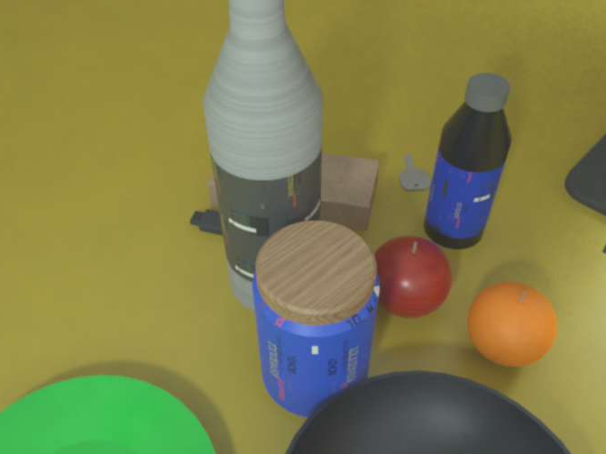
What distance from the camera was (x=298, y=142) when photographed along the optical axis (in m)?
0.388

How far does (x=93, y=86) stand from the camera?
0.730 meters

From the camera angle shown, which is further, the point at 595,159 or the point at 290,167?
the point at 595,159

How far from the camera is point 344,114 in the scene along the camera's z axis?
0.687 meters

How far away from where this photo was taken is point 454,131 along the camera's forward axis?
48.3 cm

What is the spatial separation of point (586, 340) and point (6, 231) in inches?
19.90

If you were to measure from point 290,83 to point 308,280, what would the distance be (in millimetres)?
116

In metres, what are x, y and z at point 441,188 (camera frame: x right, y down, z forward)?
(0.113, -0.031, 0.519)

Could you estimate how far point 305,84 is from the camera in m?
0.377

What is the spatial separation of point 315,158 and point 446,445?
21.1cm

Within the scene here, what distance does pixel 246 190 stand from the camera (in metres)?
0.410

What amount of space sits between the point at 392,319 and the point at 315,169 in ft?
0.511

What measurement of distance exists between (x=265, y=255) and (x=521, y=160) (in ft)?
1.167

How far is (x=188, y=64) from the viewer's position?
75.7 cm

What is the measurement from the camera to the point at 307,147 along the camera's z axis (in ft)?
1.302

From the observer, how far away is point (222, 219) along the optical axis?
45.8 centimetres

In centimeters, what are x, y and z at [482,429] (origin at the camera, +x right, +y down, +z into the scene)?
(11.8, 13.4, 42.3)

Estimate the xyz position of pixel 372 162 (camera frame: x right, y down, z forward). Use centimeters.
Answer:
(6.5, -6.0, 58.8)

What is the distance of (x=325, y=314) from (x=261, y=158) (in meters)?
0.104
